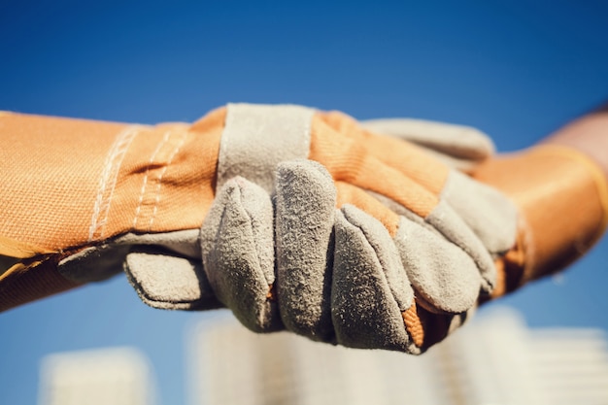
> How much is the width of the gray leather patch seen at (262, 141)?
Side to side, the width of the gray leather patch seen at (262, 141) is about 45 mm.
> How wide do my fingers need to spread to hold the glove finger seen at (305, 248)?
The width across the glove finger seen at (305, 248) works out to 25 mm.
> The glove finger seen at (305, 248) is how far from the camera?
The glove finger seen at (305, 248) sits 278 mm from the camera.
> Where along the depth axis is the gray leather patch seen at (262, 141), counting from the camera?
In camera coordinates, the gray leather patch seen at (262, 141) has a depth of 313 mm.
